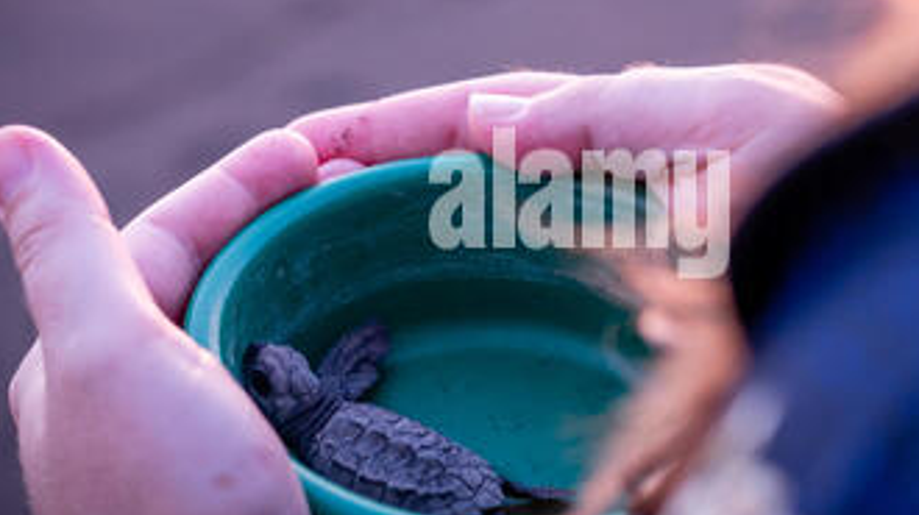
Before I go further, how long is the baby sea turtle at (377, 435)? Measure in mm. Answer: 69mm
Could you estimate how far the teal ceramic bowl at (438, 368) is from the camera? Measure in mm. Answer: 373mm
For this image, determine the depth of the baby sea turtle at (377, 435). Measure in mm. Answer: 339mm
